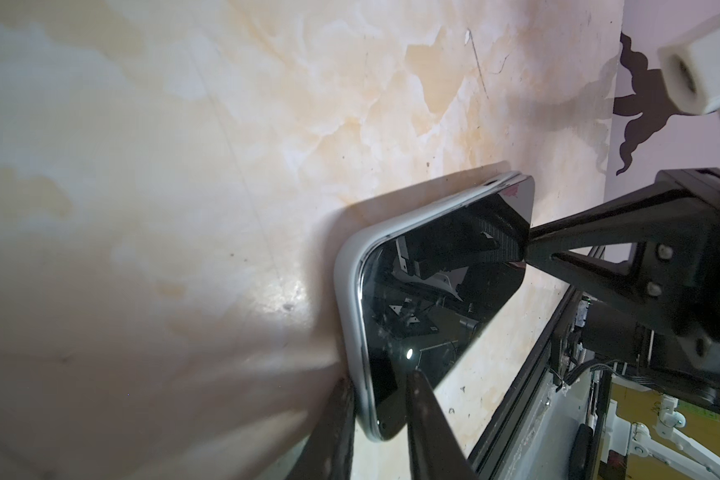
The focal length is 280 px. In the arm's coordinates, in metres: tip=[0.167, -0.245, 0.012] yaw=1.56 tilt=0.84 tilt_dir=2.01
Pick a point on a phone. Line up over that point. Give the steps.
Phone: pixel (429, 272)
Spot straight below the gripper: (376, 394)
Gap right in the image: about 0.025 m
Gap up in the image: about 0.036 m
Image right, in the arm's axes = (cos(yaw), sin(yaw)) = (cos(1.56), sin(1.56)) = (0.011, 1.000)
Image up, in the arm's axes = (-sin(yaw), cos(yaw)) = (-1.000, 0.011)
Move = gap right * image right + gap up * image up = 0.025 * (0.011, 1.000) + 0.036 * (-1.000, 0.011) = (-0.036, 0.025) m
New position = tip + move = (0.167, -0.245) + (-0.036, 0.025) = (0.131, -0.220) m
Length of the move = sqrt((-0.036)^2 + 0.025^2) = 0.044 m
Already lined up (within 0.02 m)? 0.044 >= 0.02, so no
